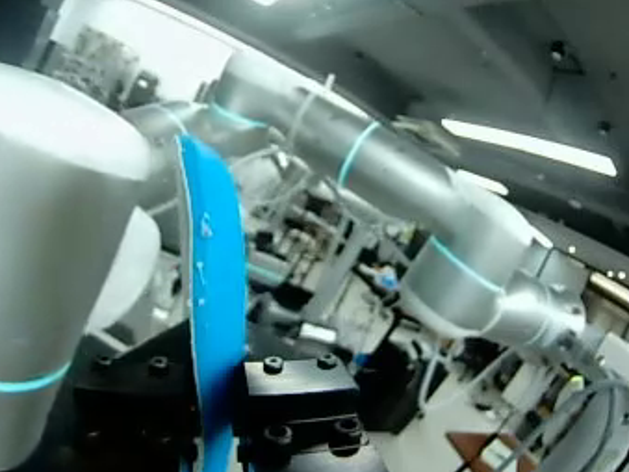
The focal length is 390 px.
Distance of the point at x=236, y=21 relative to the point at x=468, y=441?
A: 866 centimetres
B: 477 centimetres
-> B
how far past the point at x=407, y=365 is the point at x=236, y=21, depth-wise
A: 789 centimetres
B: 1512 centimetres
C: 215 centimetres
D: 412 centimetres
-> C
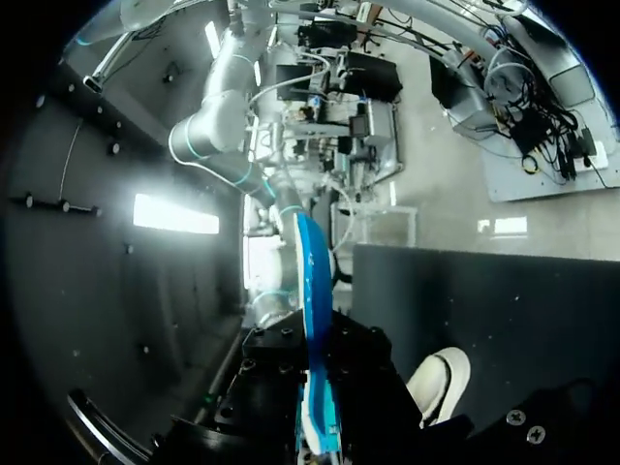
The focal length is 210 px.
Distance of the point at x=481, y=234 relative to the point at x=160, y=221?
A: 28 centimetres
B: 258 centimetres
C: 123 centimetres
D: 59 centimetres
-> B
how far past the point at x=481, y=234 is the point at x=188, y=334, depth-wise
A: 66 centimetres
B: 204 centimetres
C: 116 centimetres
-> B
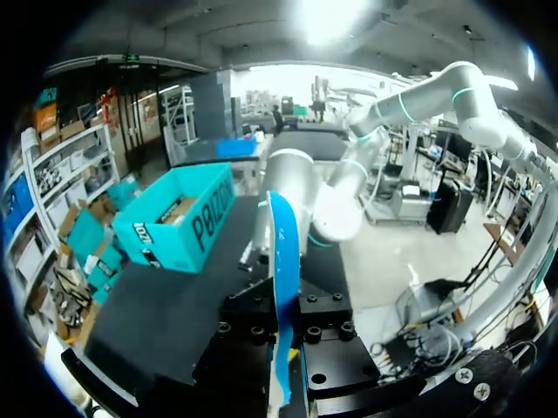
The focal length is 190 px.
Distance of the point at x=422, y=322 relative to the point at x=303, y=75?
A: 56 centimetres
B: 115 centimetres
C: 240 centimetres
D: 499 centimetres
-> D
how far past the point at x=422, y=322 is the point at x=303, y=75, depth-wise
A: 297 centimetres
B: 420 centimetres
C: 592 centimetres
-> A
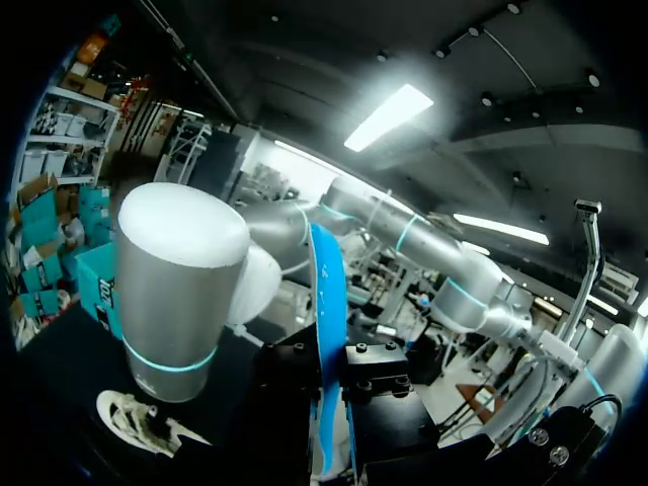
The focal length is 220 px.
Distance of the point at x=405, y=131 relative to the point at x=247, y=135?
A: 1534 centimetres
B: 744 centimetres
C: 3164 centimetres
D: 361 centimetres
-> D
how far past the point at x=201, y=163 is the point at x=247, y=135, depth-wise
A: 601 centimetres
B: 279 centimetres
C: 409 centimetres
-> B
